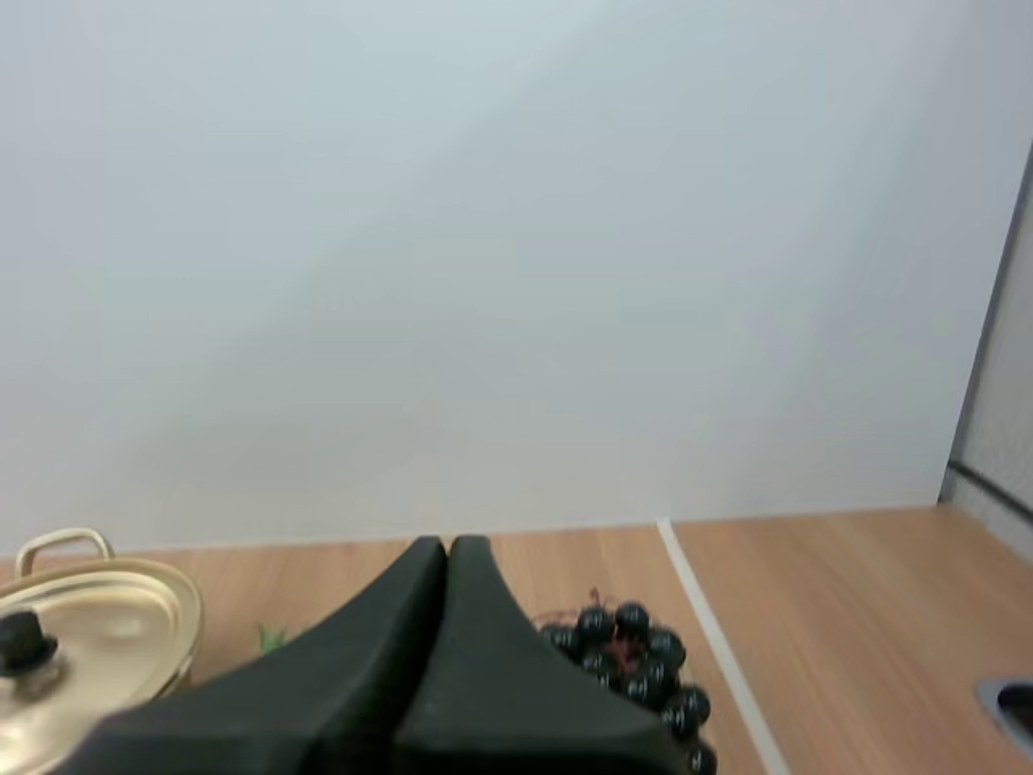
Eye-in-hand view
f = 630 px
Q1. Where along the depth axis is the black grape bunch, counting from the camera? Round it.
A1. roughly 36 centimeters

